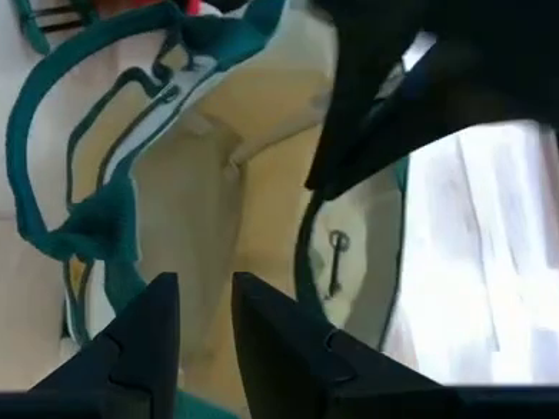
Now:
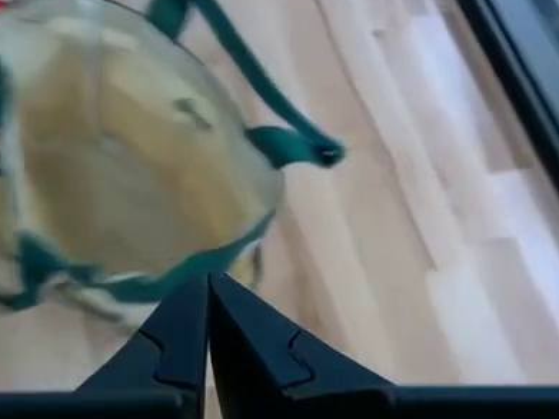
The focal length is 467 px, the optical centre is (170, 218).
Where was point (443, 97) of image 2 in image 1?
[525, 184]
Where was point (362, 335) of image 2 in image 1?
hidden
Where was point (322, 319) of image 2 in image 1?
hidden
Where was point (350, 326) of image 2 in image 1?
hidden
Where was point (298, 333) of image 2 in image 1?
on the gripper
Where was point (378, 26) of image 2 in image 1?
hidden
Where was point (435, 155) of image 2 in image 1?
[512, 239]
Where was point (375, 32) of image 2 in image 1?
hidden
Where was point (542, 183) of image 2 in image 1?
out of view
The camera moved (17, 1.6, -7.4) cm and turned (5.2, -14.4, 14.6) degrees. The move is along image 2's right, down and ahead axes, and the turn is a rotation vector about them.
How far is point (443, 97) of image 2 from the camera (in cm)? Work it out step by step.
In image 1: (525, 184)
Lens distortion: too large to triangulate
Estimated depth ≈ 41.6 cm
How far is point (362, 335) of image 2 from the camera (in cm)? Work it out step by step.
In image 1: hidden, so can't triangulate
Estimated depth ≈ 34.6 cm
